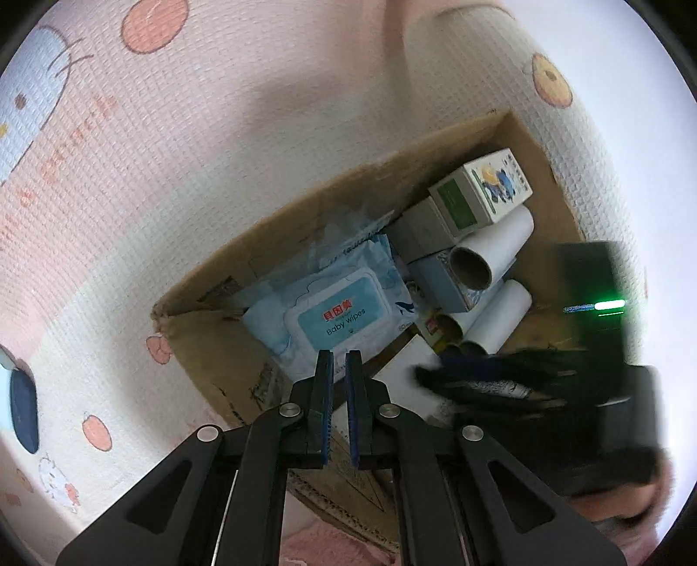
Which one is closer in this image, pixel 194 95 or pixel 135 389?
pixel 194 95

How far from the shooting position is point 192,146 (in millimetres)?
244

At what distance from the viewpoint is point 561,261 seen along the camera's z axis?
20.3cm

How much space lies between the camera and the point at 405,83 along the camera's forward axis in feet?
0.83

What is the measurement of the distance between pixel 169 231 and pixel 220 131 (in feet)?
0.45

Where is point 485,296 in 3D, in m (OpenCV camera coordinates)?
(0.158, 0.005, 0.268)

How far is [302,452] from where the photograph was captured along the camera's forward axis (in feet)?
0.22

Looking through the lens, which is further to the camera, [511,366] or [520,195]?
[520,195]

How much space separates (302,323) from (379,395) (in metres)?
0.15

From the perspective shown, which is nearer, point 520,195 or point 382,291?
point 520,195

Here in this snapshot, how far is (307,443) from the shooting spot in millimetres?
72

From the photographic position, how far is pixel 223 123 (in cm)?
24.7

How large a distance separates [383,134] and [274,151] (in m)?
0.15

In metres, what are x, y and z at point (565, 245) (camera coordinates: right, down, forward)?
(0.214, -0.044, 0.190)

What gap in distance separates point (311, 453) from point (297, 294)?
0.18 meters

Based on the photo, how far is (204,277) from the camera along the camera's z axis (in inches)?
4.41

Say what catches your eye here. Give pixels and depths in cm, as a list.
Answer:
- green-and-white carton (479,192): 16.0 cm
- cardboard box (205,344): 12.5 cm
- blue baby wipes pack (336,314): 24.8 cm

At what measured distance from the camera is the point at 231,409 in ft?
0.36
